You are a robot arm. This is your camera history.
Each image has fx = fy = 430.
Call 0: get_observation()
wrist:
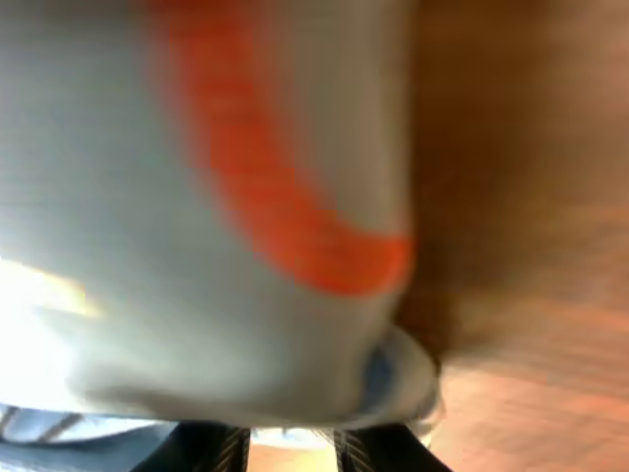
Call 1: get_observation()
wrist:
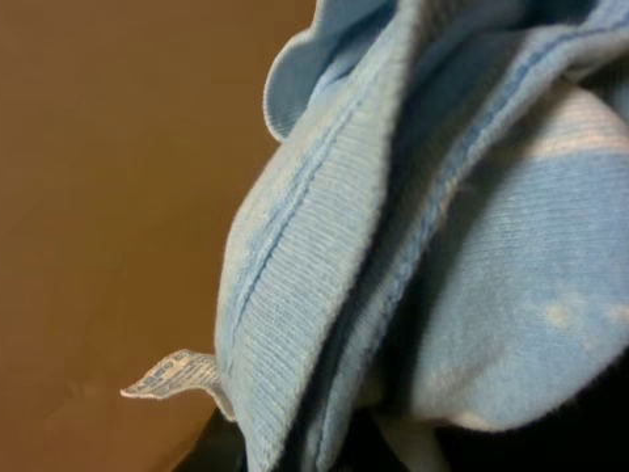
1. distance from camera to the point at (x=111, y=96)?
17.1 centimetres.
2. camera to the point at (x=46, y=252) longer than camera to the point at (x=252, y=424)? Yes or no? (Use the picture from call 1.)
Yes.
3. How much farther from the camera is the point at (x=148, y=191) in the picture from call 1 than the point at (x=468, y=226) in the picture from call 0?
13.2 centimetres.
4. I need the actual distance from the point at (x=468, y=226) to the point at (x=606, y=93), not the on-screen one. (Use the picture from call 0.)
2.8 centimetres.
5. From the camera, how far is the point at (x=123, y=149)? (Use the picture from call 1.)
18.8 centimetres.
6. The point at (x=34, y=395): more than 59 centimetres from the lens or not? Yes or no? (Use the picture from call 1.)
No.
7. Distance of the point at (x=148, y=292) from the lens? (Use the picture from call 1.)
25.8 centimetres.
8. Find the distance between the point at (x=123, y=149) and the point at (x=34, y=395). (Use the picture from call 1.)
20.9 centimetres.
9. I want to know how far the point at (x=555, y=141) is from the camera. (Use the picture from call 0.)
6.7 centimetres.
